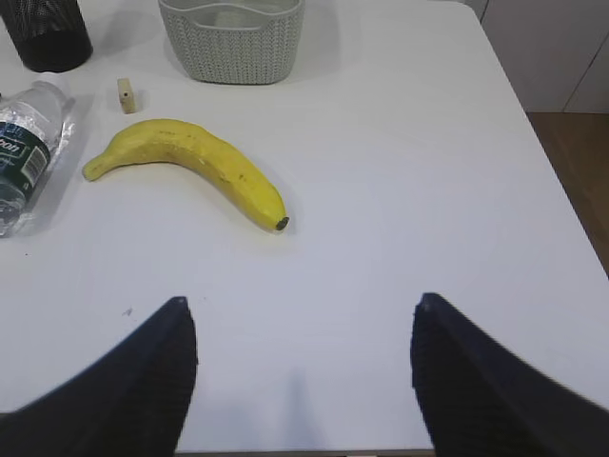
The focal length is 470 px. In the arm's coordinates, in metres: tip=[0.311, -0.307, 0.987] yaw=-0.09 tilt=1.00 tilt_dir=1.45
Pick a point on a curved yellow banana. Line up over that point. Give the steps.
Curved yellow banana: at (191, 162)
Where the gripper would land: (280, 432)
Error right in the picture ≈ -0.083 m
Error up in the picture ≈ 0.226 m
Picture right, in the arm's axes = (cos(yaw), sin(yaw)) = (cos(-0.09), sin(-0.09)) = (0.996, -0.090)
Picture up, in the arm's axes = (-sin(yaw), cos(yaw)) = (0.090, 0.996)
Move = error right · picture right + error up · picture up = -0.083 · (0.996, -0.090) + 0.226 · (0.090, 0.996) = (-0.062, 0.233) m
Target = tip + move = (0.311, -0.307) + (-0.062, 0.233) = (0.249, -0.074) m
Distance to move = √((-0.062)² + 0.233²) = 0.241 m
Lined up before moving (within 0.02 m)? 0.241 ≥ 0.02, so no
